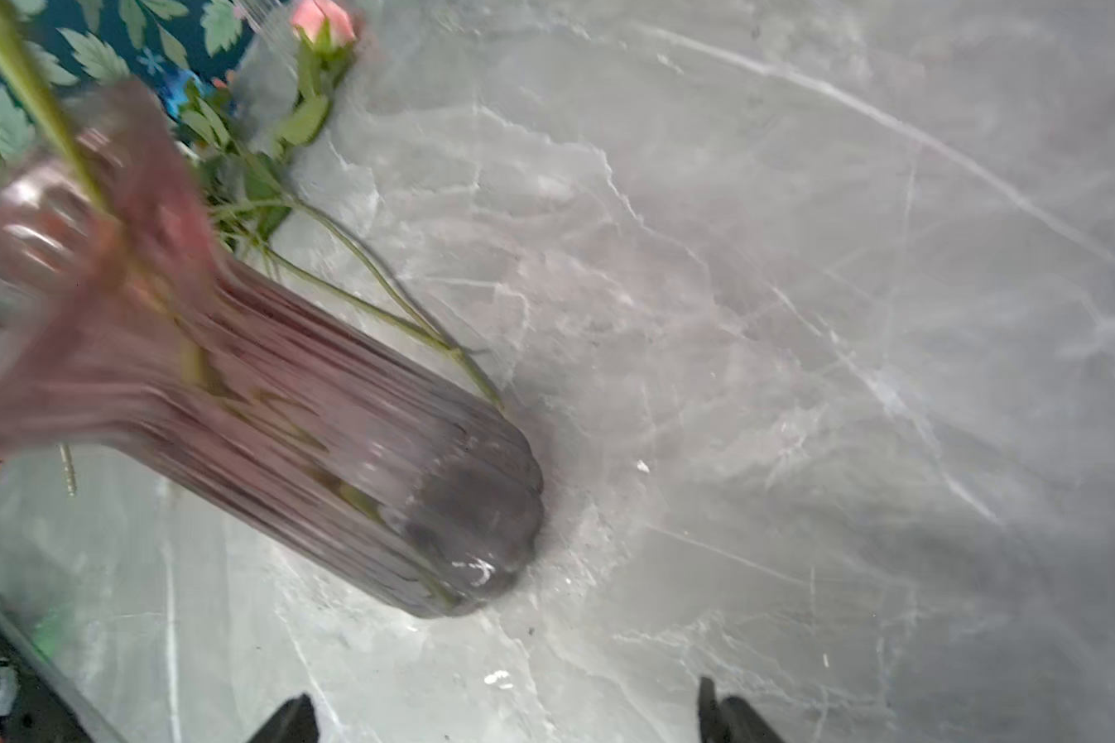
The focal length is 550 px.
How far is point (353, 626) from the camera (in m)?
0.300
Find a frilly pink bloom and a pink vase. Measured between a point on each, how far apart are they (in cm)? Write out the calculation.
Frilly pink bloom: pixel (314, 9), depth ≈ 56.3 cm
Pink vase: pixel (303, 427), depth ≈ 16.9 cm
Difference in the image plane ≈ 40.7 cm
Depth difference = 56.3 - 16.9 = 39.4 cm
Distance = √(difference in the image plane² + depth difference²) = √(40.7² + 39.4²) = 56.6 cm
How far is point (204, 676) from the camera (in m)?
0.336
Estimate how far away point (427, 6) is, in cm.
53.9
